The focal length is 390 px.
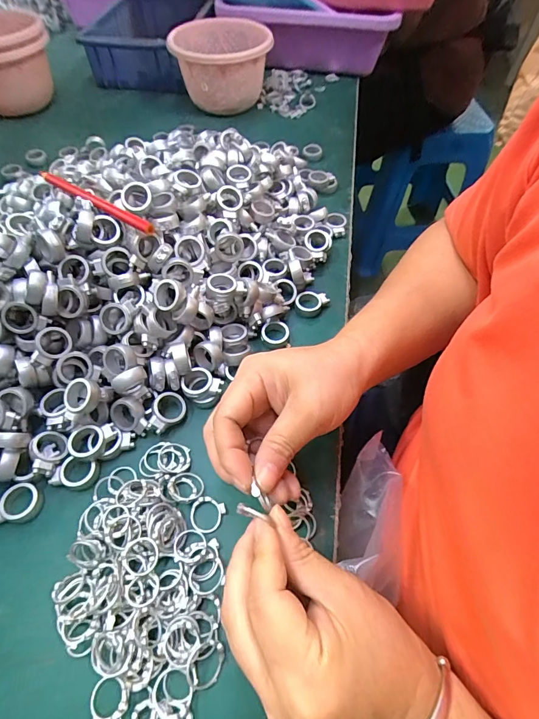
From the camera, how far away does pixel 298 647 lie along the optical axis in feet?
0.53

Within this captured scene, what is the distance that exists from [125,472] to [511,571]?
249 mm

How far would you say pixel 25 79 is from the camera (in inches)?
24.10

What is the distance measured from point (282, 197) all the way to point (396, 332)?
24.0 centimetres

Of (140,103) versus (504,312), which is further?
(140,103)

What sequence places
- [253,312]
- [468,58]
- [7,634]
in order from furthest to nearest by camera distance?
[468,58]
[253,312]
[7,634]

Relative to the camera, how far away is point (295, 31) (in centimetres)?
55.1

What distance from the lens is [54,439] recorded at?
303 millimetres

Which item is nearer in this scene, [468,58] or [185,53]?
[185,53]

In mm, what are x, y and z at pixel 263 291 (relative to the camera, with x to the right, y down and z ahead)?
(-6, -60, 345)

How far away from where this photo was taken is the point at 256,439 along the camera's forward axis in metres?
0.25

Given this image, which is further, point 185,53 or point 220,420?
point 185,53

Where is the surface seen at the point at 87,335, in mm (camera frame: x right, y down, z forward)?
(-152, -20, 327)

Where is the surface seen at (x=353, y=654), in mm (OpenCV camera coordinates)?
(36, 125, 167)

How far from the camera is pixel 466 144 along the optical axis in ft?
3.23

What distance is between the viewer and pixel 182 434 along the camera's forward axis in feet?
1.02

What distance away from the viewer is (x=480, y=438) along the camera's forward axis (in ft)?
0.67

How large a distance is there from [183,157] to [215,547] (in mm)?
356

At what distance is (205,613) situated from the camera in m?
0.24

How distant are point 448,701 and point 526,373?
6.06 inches

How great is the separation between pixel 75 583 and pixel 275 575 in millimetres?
148

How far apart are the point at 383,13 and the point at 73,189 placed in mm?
488

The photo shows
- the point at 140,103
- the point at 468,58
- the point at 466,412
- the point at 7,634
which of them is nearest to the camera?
the point at 466,412
